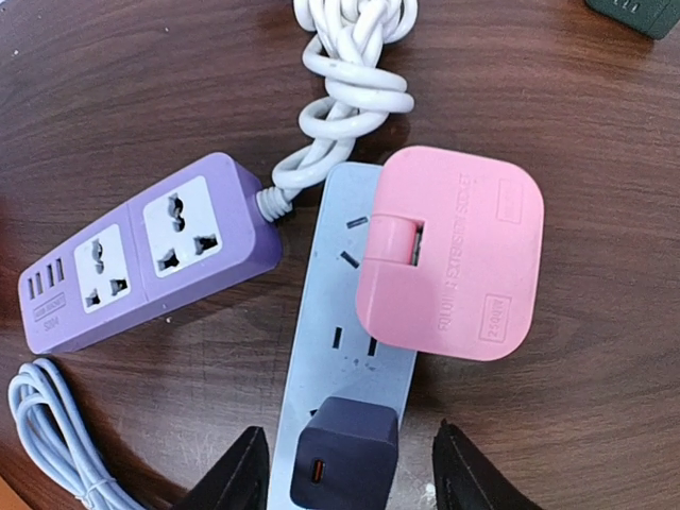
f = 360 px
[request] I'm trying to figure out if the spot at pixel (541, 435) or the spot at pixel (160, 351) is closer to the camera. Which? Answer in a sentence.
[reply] The spot at pixel (541, 435) is closer to the camera.
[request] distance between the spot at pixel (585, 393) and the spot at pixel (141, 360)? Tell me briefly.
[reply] 22.4 centimeters
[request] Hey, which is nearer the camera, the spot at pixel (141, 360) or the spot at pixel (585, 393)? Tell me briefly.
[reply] Should be the spot at pixel (585, 393).
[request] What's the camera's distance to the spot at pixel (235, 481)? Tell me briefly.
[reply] Somewhere near 6.6 centimeters.
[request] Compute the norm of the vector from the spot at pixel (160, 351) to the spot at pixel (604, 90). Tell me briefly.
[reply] 27.6 centimeters
